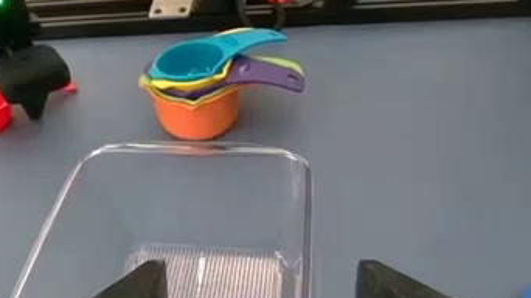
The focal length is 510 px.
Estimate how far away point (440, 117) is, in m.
0.465
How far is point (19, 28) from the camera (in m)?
0.426
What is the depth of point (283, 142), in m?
0.465
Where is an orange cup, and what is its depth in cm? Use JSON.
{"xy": [197, 121], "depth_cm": 44.7}
